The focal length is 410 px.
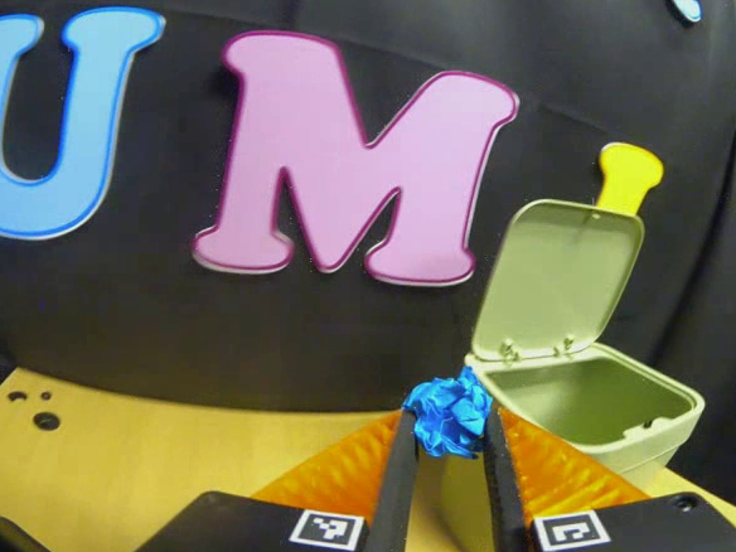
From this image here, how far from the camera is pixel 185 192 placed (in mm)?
401

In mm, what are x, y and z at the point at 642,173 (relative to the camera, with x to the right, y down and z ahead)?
(429, -179, 511)

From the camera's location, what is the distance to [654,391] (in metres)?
0.328

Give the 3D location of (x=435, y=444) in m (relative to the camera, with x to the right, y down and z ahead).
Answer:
(0.021, 0.070, 0.134)

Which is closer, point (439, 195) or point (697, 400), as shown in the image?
point (697, 400)

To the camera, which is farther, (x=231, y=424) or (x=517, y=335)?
(x=231, y=424)

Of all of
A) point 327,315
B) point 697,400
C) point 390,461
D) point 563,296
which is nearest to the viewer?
point 390,461

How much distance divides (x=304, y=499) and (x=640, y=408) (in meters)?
0.415

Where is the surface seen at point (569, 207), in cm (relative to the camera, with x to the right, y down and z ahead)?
(18.9, -7.2, 34.2)

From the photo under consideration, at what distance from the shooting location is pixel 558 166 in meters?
0.487

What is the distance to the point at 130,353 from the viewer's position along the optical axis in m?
0.495

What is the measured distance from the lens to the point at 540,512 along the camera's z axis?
0.237 feet

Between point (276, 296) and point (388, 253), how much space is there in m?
0.151

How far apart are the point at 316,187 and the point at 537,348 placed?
314 mm

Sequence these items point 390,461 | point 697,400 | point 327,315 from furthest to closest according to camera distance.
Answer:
point 327,315, point 697,400, point 390,461

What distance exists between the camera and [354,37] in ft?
1.192

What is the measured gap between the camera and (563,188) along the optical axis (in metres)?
0.501

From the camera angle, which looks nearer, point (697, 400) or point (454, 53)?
point (697, 400)

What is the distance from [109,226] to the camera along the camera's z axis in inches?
15.50

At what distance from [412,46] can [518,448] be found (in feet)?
1.463

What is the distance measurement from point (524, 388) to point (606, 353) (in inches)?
4.22

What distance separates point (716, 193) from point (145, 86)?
1.097 metres

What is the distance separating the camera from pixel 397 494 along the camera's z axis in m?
0.090
